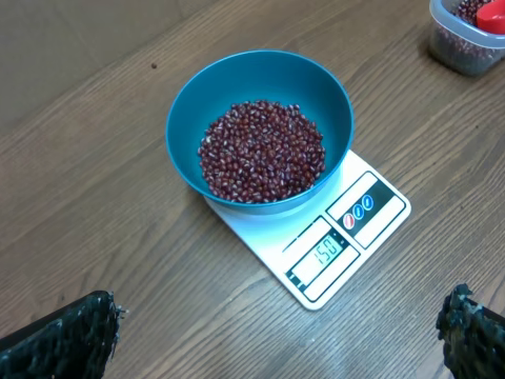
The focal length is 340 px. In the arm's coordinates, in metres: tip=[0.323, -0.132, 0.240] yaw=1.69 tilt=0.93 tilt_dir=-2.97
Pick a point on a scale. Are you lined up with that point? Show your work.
Scale: at (366, 227)
Spot straight below the gripper: (297, 348)
Error right in the image ~ 0.071 m
Error up in the image ~ 0.109 m
Image right, in the arm's axes = (cos(yaw), sin(yaw)) = (cos(1.69), sin(1.69)) = (-0.119, 0.993)
Image up, in the arm's axes = (-sin(yaw), cos(yaw)) = (-0.993, -0.119)
Move = error right * image right + error up * image up = 0.071 * (-0.119, 0.993) + 0.109 * (-0.993, -0.119) = (-0.117, 0.058) m
Goal = tip + move = (0.323, -0.132) + (-0.117, 0.058) = (0.206, -0.074) m
Length of the move = sqrt((-0.117)**2 + 0.058**2) = 0.131 m
Lined up (within 0.02 m)? 0.131 >= 0.02, so no
